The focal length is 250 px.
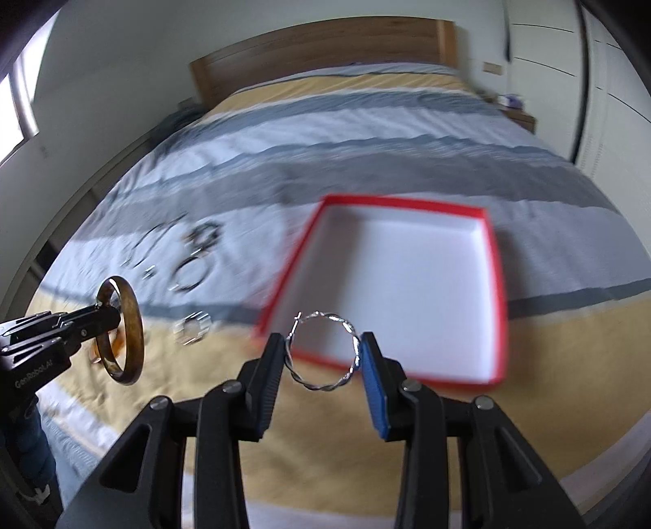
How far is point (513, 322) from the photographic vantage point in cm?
19.1

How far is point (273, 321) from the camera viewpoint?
22.4 cm

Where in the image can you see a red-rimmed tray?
(494, 260)

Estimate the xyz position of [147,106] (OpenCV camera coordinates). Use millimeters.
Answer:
(-1386, -1332, 1268)

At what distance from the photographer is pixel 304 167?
449 millimetres

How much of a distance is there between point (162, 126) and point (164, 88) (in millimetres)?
383

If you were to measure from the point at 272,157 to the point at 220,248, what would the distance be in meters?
0.288

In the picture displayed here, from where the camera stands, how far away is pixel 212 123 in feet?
3.393

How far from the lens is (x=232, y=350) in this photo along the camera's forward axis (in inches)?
8.91

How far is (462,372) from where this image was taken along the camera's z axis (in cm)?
18.0

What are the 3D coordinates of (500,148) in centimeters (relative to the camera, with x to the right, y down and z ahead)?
(42.4, -29.9, 42.4)

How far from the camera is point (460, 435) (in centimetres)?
6.1

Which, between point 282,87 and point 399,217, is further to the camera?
point 282,87

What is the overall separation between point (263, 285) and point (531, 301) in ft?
0.991

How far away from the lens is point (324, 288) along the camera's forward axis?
26.4 cm

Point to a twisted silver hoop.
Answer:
(321,352)

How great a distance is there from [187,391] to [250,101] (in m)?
1.399

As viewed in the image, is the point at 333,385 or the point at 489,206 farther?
the point at 489,206

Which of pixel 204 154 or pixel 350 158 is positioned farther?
pixel 204 154

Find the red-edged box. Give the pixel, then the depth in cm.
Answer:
(411,285), 24.8 cm
